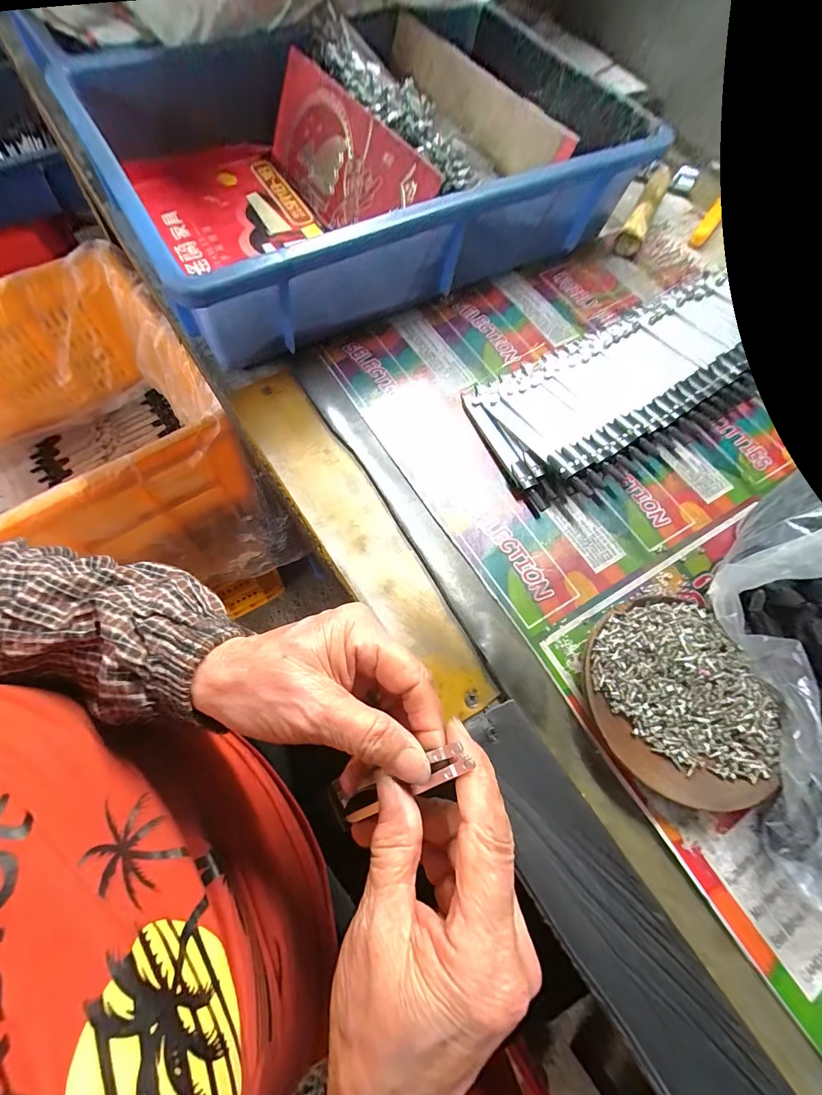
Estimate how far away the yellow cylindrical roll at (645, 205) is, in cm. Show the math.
Endpoints: (667, 165), (621, 256)
Actual size ≈ 10.3 cm
Size in the image = √((667 − 621)² + (256 − 165)²) = 102 px
Focal length ≈ 390 px
Distance from the camera = focal length × actual size / size in the image = 390 × 10.3 / 102 = 39.4 cm
